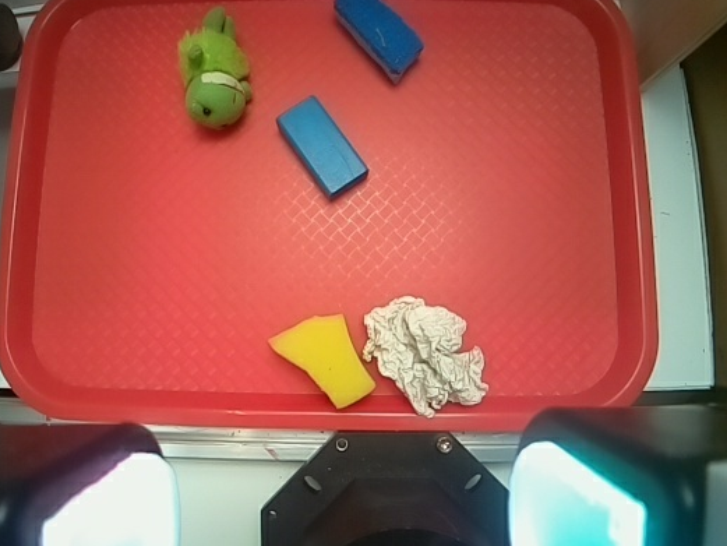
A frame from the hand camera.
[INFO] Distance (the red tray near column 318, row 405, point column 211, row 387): 0.069 m
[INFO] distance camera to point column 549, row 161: 0.307 m
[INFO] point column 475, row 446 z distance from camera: 0.283 m
